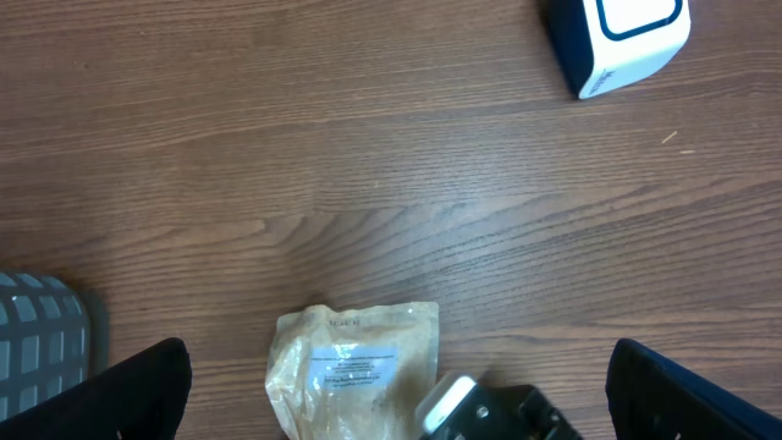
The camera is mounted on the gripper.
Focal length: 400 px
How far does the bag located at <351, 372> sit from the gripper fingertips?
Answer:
247 mm
